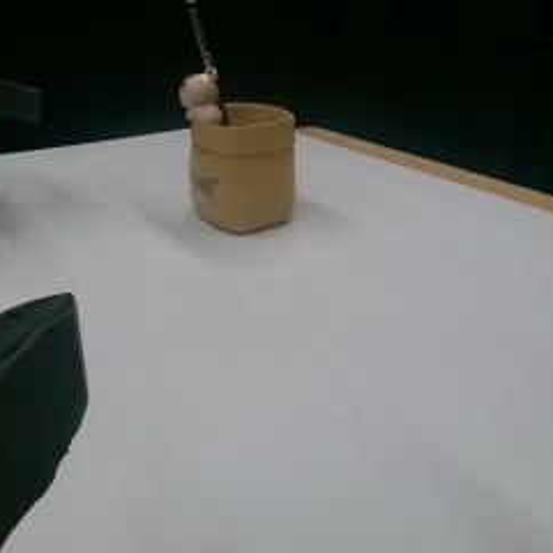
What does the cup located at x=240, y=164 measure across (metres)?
0.075 metres

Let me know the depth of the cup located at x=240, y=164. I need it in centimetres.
33.6 centimetres

